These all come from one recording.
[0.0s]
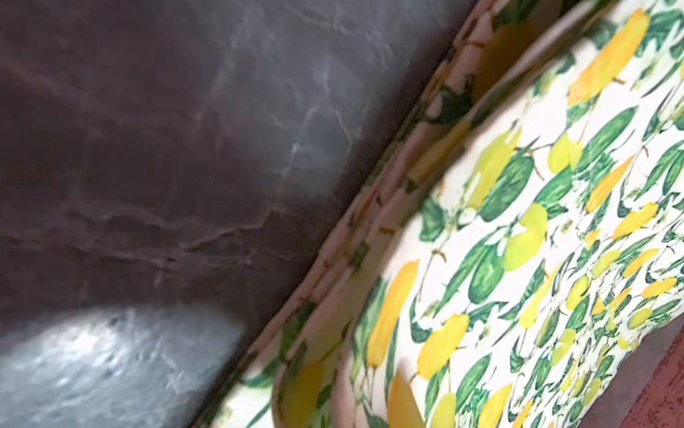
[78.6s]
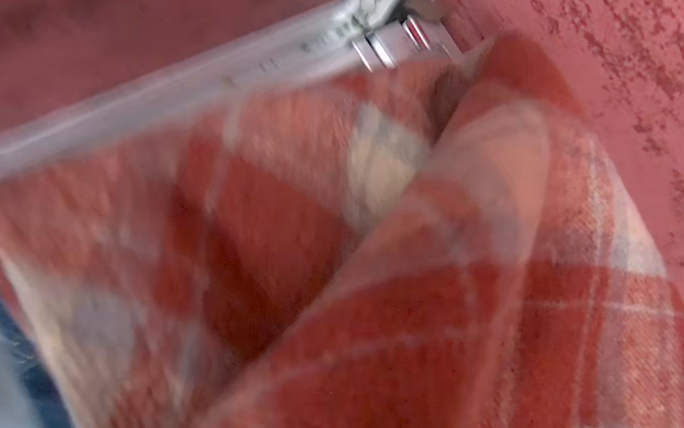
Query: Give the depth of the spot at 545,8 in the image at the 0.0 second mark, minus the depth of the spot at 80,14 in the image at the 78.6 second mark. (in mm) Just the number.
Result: -88
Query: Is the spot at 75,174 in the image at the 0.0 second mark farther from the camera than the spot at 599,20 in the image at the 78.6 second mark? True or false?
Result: false
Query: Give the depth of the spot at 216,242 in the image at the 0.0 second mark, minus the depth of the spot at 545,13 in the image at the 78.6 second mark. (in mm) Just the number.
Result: -172
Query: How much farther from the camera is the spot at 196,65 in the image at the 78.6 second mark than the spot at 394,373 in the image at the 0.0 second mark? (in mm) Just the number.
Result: 154
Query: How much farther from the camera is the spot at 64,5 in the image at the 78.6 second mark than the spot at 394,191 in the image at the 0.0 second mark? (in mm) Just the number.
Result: 80
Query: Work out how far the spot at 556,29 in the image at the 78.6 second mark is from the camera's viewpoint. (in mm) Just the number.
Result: 268
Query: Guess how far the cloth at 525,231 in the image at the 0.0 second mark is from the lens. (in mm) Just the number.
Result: 151
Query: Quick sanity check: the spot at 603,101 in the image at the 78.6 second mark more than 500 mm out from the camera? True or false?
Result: false
